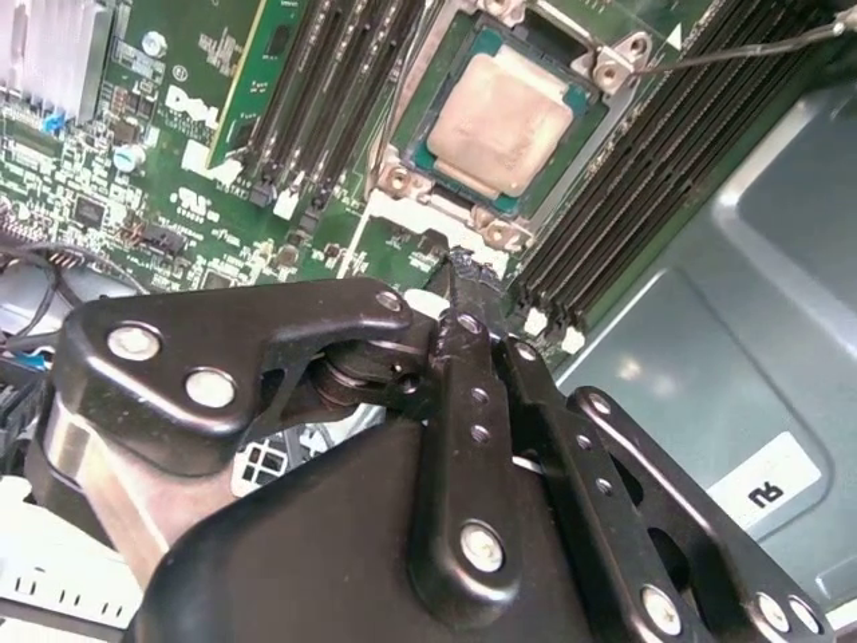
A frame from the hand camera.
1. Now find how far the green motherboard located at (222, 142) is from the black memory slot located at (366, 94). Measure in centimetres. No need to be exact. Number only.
5
